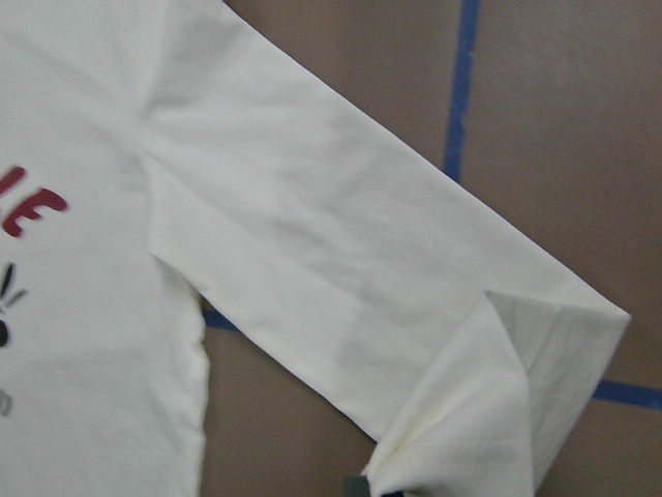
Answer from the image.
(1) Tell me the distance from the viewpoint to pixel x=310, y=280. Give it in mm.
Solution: ~289 millimeters.
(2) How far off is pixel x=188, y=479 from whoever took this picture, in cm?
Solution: ~29.7 centimeters.
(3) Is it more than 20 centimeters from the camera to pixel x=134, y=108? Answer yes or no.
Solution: Yes.
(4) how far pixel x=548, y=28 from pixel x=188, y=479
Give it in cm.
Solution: ~34.1 centimeters.
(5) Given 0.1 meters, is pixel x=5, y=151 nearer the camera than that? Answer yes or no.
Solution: No.
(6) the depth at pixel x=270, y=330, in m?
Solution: ~0.292 meters.
